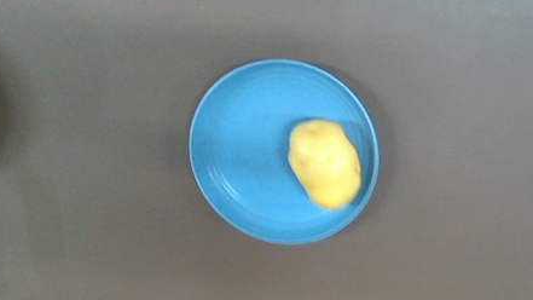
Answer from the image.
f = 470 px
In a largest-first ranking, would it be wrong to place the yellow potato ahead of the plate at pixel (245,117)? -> yes
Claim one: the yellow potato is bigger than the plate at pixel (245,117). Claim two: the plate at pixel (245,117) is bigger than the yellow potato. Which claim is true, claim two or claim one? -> claim two
